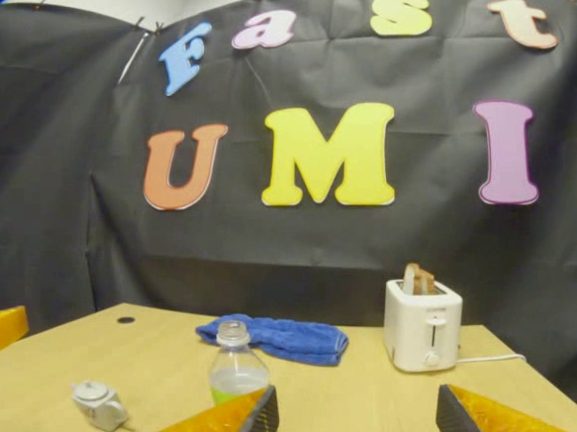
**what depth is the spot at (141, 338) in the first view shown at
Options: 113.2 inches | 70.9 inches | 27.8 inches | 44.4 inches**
27.8 inches

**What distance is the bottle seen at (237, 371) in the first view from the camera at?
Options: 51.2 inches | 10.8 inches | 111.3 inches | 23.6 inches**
10.8 inches

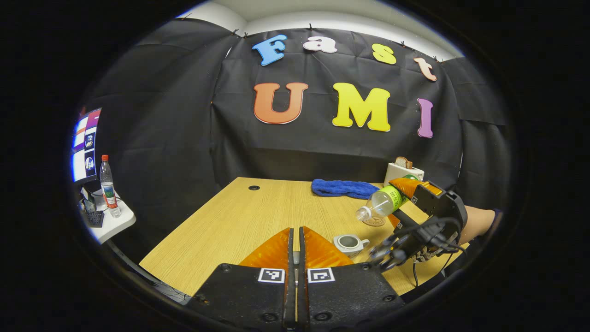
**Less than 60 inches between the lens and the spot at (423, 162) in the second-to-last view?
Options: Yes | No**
Yes

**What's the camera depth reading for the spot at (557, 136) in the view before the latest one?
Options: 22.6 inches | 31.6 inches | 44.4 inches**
22.6 inches

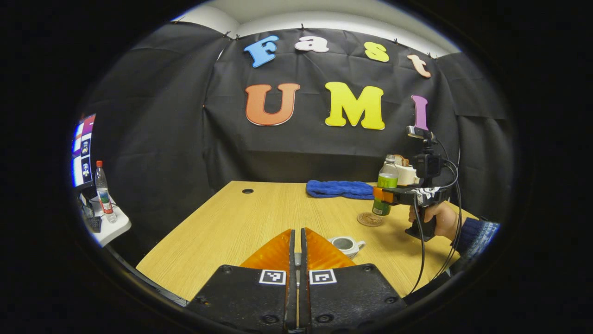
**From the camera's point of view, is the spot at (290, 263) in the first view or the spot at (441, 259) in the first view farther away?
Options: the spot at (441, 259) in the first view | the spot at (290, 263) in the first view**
the spot at (290, 263) in the first view

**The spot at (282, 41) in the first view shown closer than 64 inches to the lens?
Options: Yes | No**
Yes

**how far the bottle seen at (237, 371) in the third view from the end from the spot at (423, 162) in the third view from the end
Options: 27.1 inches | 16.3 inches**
27.1 inches

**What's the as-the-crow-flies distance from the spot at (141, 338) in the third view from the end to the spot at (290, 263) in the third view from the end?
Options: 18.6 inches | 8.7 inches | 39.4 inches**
18.6 inches

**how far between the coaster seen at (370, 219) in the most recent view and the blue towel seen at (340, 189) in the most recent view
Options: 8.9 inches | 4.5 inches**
8.9 inches

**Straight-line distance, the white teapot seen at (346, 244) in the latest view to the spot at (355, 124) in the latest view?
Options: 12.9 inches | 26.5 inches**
26.5 inches

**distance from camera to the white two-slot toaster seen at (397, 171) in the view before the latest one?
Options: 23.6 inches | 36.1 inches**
23.6 inches

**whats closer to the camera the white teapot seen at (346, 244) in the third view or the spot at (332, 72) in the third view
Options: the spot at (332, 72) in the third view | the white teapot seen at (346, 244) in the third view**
the white teapot seen at (346, 244) in the third view

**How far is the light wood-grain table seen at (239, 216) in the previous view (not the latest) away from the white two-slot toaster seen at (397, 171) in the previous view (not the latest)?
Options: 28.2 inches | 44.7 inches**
28.2 inches

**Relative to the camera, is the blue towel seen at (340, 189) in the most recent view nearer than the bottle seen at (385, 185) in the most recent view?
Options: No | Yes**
No

